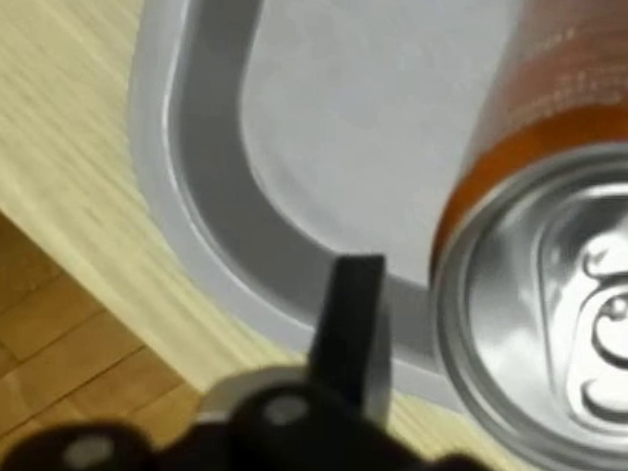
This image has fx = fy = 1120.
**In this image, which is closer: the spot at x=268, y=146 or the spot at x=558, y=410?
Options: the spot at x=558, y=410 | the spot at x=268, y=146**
the spot at x=558, y=410

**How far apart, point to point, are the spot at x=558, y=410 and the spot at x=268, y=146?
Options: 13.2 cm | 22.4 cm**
13.2 cm

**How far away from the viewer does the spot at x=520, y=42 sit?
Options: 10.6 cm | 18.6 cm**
18.6 cm

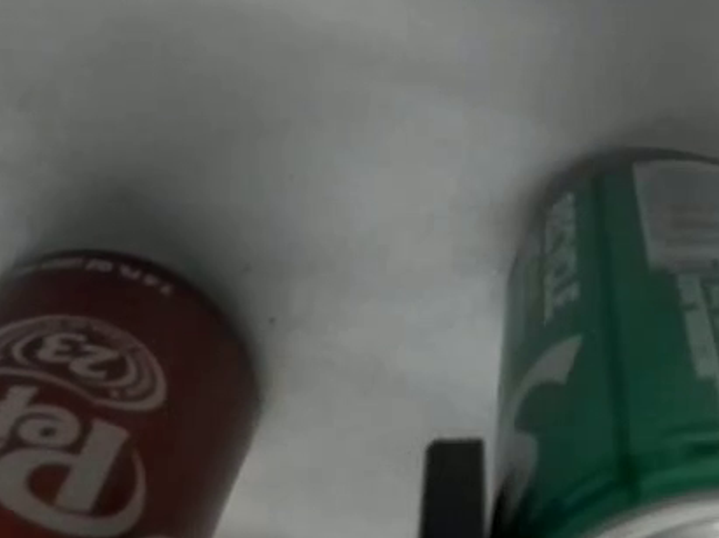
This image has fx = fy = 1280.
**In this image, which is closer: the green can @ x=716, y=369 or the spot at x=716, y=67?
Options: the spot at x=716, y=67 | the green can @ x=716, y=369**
the green can @ x=716, y=369

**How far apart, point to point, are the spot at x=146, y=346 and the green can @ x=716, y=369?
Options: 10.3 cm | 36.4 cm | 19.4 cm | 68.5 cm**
10.3 cm

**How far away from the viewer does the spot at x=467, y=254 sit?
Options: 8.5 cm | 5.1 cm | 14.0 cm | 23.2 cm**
23.2 cm

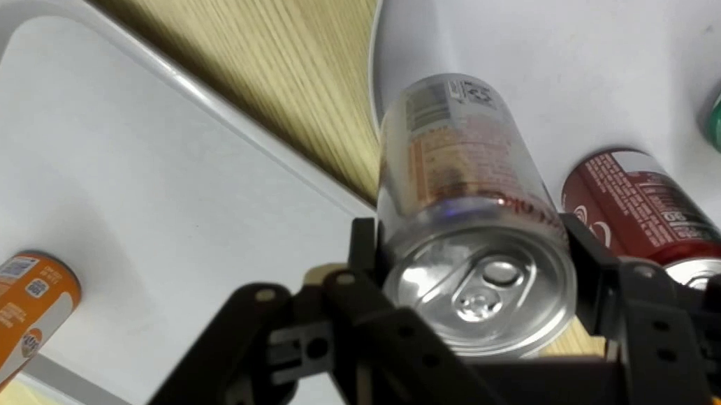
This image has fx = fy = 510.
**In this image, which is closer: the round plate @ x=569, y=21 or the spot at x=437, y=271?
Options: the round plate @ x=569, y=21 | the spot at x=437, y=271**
the spot at x=437, y=271

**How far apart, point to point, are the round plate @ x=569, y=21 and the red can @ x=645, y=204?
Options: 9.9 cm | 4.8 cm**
9.9 cm

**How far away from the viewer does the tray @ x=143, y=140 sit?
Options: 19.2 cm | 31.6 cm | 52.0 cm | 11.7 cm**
31.6 cm

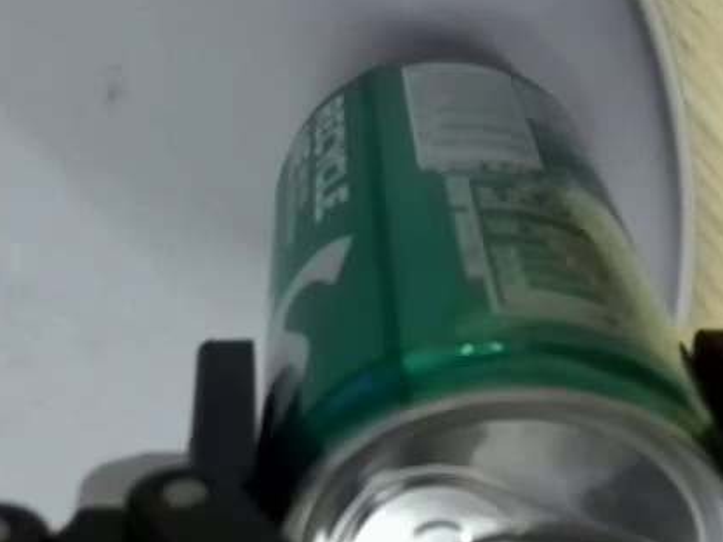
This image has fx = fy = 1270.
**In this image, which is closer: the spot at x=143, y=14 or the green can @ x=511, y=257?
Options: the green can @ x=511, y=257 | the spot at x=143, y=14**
the green can @ x=511, y=257

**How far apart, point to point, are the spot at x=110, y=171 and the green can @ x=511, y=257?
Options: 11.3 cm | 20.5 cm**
11.3 cm

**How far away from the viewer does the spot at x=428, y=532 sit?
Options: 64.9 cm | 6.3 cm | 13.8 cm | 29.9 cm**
13.8 cm

